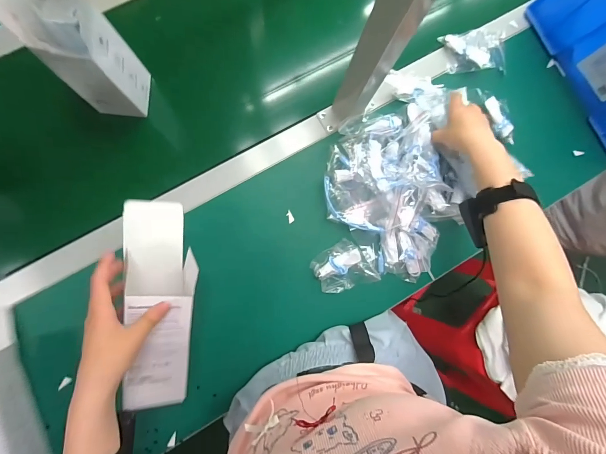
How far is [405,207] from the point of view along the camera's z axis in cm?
49.7

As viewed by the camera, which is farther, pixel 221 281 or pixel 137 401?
pixel 221 281

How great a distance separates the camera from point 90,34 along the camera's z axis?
34.7 centimetres

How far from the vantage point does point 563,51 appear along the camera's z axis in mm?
553

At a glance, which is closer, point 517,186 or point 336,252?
point 517,186

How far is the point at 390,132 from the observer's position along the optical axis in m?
0.504

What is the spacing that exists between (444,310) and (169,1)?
128.3 cm

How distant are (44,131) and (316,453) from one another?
2.480 feet

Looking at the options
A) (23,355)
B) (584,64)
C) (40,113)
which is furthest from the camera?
(40,113)

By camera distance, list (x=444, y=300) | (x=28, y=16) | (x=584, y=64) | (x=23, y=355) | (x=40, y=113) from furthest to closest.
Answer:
(x=444, y=300) > (x=40, y=113) > (x=584, y=64) > (x=23, y=355) > (x=28, y=16)

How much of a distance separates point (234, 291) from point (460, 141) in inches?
15.78

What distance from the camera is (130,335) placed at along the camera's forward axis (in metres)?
0.340

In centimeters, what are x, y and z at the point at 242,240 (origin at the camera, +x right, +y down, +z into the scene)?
(-9.9, 2.2, 51.7)

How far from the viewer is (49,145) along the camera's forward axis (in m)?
0.647

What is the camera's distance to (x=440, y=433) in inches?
7.31

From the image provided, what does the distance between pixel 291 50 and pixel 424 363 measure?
32.52 inches

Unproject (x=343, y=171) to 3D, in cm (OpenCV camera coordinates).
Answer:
(6.4, -8.9, 50.4)

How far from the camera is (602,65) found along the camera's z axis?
1.691ft

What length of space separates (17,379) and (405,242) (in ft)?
1.898

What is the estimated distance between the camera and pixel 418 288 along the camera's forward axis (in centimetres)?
52.2

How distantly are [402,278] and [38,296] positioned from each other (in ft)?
1.815

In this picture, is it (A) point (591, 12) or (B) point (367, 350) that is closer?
(B) point (367, 350)

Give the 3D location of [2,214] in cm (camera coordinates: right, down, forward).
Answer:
(-59.9, -2.6, 63.4)
